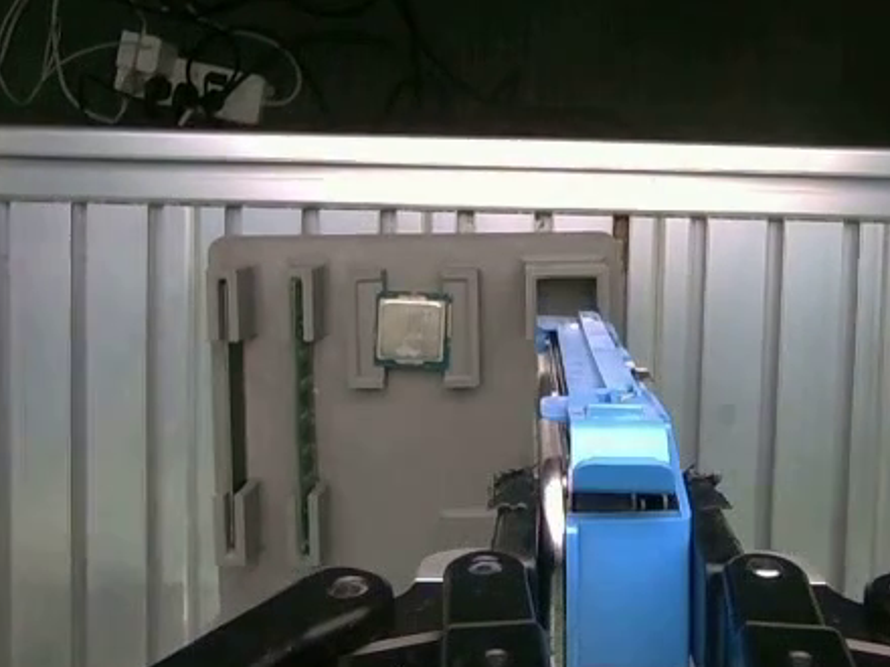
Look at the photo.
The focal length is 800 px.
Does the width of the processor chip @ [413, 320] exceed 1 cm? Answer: Yes.
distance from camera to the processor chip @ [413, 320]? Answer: 39.1 cm.
